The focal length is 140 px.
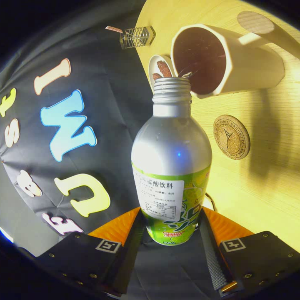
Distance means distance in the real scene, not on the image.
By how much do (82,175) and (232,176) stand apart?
0.672 metres

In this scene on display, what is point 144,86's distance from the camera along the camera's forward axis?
1.972 ft

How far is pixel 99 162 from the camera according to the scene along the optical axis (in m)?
0.649

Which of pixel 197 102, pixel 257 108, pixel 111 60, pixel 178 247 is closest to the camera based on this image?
pixel 257 108

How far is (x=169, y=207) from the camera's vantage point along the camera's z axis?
3.55 inches

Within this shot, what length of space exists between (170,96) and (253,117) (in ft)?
0.568

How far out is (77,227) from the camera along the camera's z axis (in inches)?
27.94

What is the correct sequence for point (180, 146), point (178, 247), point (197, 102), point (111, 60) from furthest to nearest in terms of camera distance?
1. point (178, 247)
2. point (111, 60)
3. point (197, 102)
4. point (180, 146)

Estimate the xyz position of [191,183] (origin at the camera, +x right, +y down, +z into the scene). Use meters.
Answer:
(0.026, 0.025, 0.082)

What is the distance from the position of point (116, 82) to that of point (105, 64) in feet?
0.516

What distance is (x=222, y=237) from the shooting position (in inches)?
2.73

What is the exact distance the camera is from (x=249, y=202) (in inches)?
9.64

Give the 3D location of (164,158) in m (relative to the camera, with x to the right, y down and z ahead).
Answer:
(0.008, 0.006, 0.077)

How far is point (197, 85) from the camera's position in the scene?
10.6 cm

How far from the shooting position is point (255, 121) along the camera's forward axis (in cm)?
16.2

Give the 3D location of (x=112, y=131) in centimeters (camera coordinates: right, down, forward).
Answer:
(-18.1, -9.8, 62.8)

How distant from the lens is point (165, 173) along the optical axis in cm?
7.9

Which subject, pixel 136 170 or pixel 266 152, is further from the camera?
pixel 266 152

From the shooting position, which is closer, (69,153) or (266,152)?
(266,152)

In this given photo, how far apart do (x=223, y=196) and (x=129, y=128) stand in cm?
51.1

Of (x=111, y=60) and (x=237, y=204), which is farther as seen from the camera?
(x=111, y=60)

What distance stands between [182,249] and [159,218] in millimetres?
875
